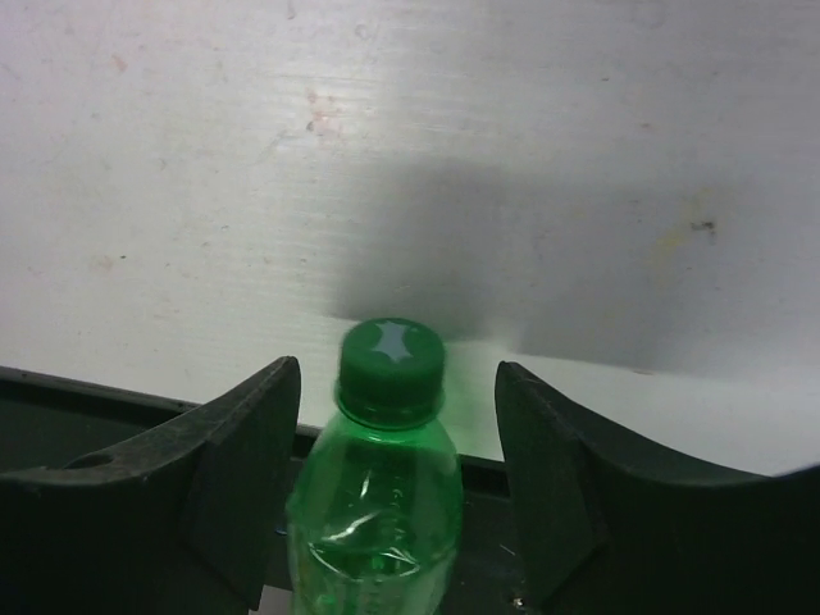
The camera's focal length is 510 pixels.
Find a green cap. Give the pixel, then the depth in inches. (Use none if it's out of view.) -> column 391, row 355, 6 in
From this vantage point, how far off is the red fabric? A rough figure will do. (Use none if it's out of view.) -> none
